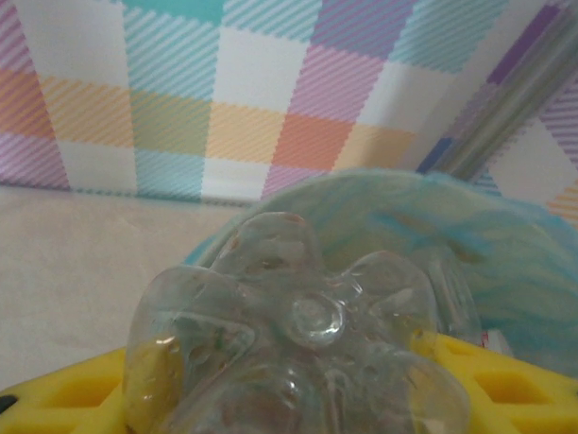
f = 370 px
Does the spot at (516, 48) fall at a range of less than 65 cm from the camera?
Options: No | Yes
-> Yes
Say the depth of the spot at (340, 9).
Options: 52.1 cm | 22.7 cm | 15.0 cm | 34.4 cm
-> 34.4 cm
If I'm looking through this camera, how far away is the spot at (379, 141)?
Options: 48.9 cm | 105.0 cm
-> 48.9 cm
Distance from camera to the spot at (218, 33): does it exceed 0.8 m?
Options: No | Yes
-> No
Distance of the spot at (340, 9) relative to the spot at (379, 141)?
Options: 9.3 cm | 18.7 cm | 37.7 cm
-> 18.7 cm
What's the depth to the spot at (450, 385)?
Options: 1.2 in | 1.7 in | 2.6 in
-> 2.6 in
